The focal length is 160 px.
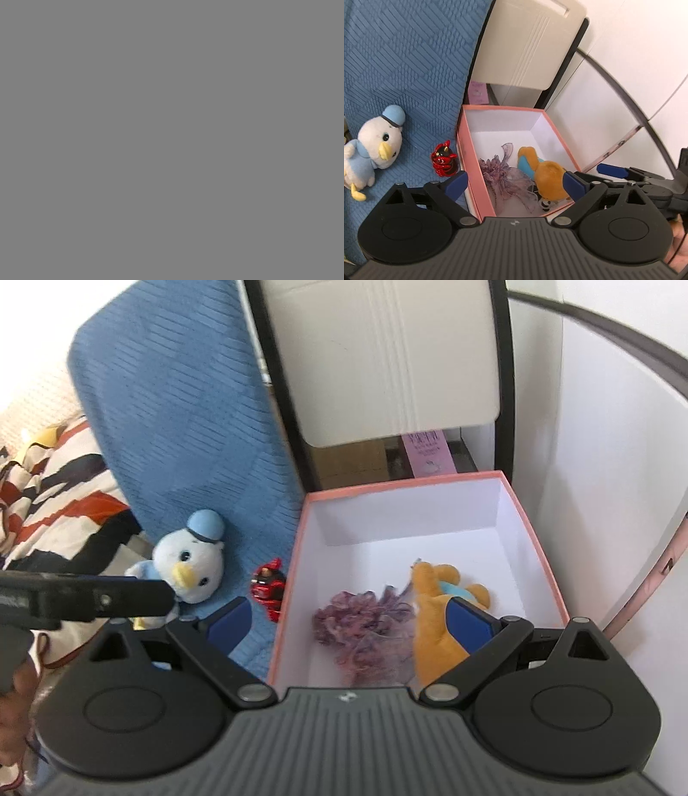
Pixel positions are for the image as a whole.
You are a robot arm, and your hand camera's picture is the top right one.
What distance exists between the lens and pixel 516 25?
35.0cm

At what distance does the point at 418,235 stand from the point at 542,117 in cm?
58.8

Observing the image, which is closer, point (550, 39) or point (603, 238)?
point (603, 238)

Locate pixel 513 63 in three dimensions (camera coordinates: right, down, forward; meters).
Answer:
(-0.021, -0.227, 0.456)

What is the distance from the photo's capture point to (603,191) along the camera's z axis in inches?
3.18

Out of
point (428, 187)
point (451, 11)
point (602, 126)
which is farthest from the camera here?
point (602, 126)

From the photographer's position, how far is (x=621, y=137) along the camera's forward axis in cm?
47.2

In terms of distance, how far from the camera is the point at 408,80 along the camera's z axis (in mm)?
266

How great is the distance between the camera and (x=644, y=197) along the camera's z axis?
68 millimetres

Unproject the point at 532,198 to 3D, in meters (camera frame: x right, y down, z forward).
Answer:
(0.034, 0.168, 0.423)

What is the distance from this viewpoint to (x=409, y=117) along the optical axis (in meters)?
0.336

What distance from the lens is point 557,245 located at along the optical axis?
46mm

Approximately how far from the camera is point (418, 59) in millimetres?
247

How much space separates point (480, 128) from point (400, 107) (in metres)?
0.281

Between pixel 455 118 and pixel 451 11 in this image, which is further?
pixel 455 118

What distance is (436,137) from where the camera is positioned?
1.394ft

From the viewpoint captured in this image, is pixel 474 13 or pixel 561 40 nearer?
pixel 474 13

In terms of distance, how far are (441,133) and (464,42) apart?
0.261 meters

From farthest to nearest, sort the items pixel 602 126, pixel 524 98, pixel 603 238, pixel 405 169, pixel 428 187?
pixel 524 98 > pixel 602 126 > pixel 405 169 > pixel 428 187 > pixel 603 238

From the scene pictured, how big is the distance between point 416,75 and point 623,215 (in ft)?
1.251

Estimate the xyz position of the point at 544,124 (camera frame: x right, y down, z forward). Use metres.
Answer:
(0.094, -0.049, 0.606)

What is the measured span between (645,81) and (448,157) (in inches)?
24.08

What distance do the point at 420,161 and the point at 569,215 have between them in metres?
0.435
